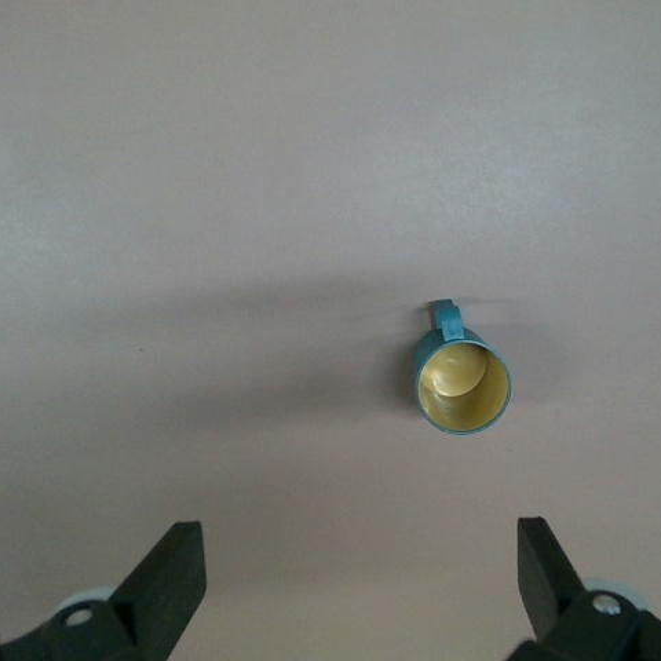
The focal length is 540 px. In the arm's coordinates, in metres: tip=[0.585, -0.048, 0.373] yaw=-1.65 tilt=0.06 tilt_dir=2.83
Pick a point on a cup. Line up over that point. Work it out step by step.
Cup: at (460, 375)
Going straight down, the gripper lands at: (389, 326)
Gap right in the image ≈ 0.071 m
Gap up in the image ≈ -0.050 m
Image right, in the arm's axes = (cos(yaw), sin(yaw)) = (cos(-1.65), sin(-1.65)) = (-0.079, -0.997)
Image up, in the arm's axes = (-sin(yaw), cos(yaw)) = (0.997, -0.079)
Move = gap right * image right + gap up * image up = 0.071 * (-0.079, -0.997) + (-0.050) * (0.997, -0.079) = (-0.055, -0.067) m
New position = tip + move = (0.585, -0.048) + (-0.055, -0.067) = (0.530, -0.115) m
Length of the move = sqrt((-0.055)^2 + (-0.067)^2) = 0.087 m
Lined up before moving (within 0.02 m)? 0.087 >= 0.02, so no
